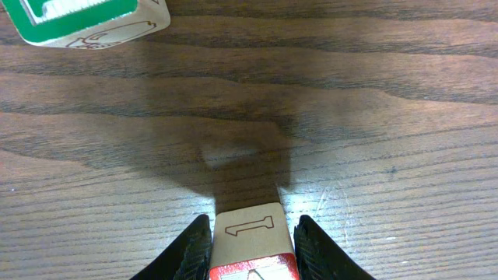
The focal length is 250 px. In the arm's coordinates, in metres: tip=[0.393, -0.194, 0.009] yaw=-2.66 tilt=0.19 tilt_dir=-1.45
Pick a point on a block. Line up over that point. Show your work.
Block: pixel (253, 255)
Going straight down, the gripper lands at: (248, 229)
Error right in the image ≈ 0.001 m
Error up in the image ≈ 0.000 m
Image right, in the arm's axes = (cos(yaw), sin(yaw)) = (cos(-2.66), sin(-2.66)) = (-0.886, -0.463)
Image up, in the arm's axes = (-sin(yaw), cos(yaw)) = (0.463, -0.886)
Move = error right * image right + error up * image up = 0.001 * (-0.886, -0.463) + 0.000 * (0.463, -0.886) = (-0.001, 0.000) m
Goal = tip + move = (0.393, -0.194) + (-0.001, 0.000) = (0.392, -0.194) m
Distance to move = sqrt((-0.001)^2 + 0.000^2) = 0.001 m
Already lined up (within 0.02 m)? 0.001 < 0.02, so yes
